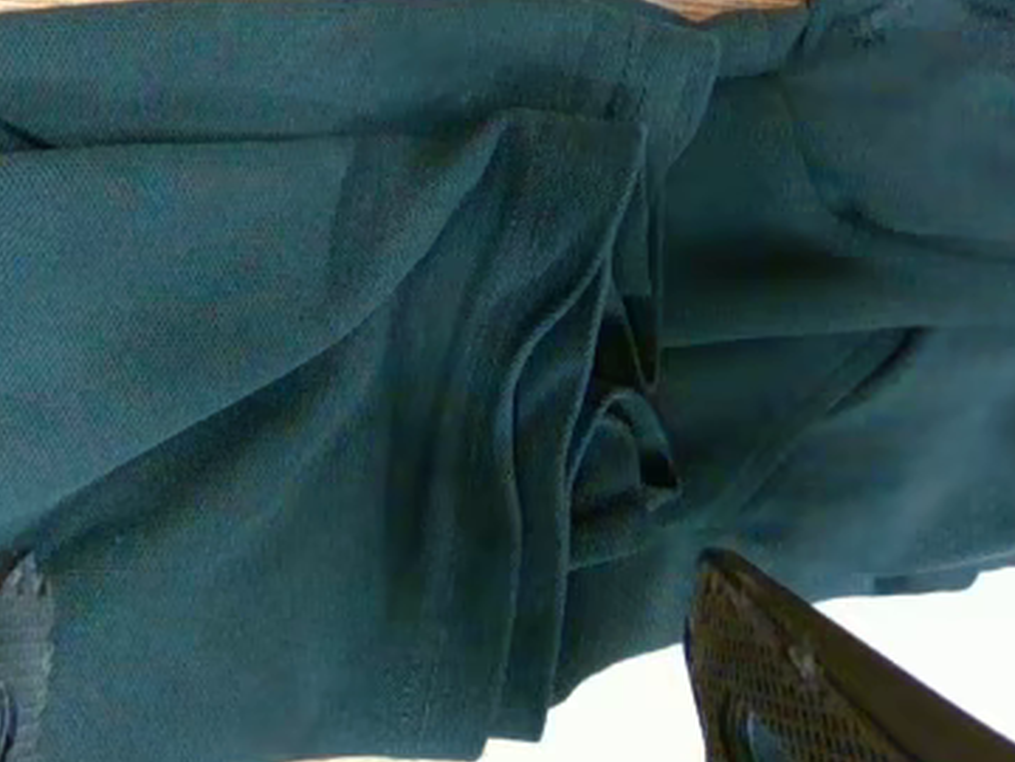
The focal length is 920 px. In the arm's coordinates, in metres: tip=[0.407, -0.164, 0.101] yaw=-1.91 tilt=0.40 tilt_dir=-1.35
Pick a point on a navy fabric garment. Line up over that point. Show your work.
Navy fabric garment: pixel (379, 311)
Where the gripper would land: (216, 333)
Offset right in the image ≈ 0.035 m
Offset up in the image ≈ 0.001 m
Image right, in the arm's axes = (cos(yaw), sin(yaw)) = (cos(-1.91), sin(-1.91)) = (-0.333, -0.943)
Image up, in the arm's axes = (-sin(yaw), cos(yaw)) = (0.943, -0.333)
Move = offset right × image right + offset up × image up = 0.035 × (-0.333, -0.943) + 0.001 × (0.943, -0.333) = (-0.011, -0.033) m
New position = tip + move = (0.407, -0.164) + (-0.011, -0.033) = (0.396, -0.197) m
Length of the move = √((-0.011)² + (-0.033)²) = 0.035 m
Lined up already (within 0.02 m)? 0.035 ≥ 0.02, so no
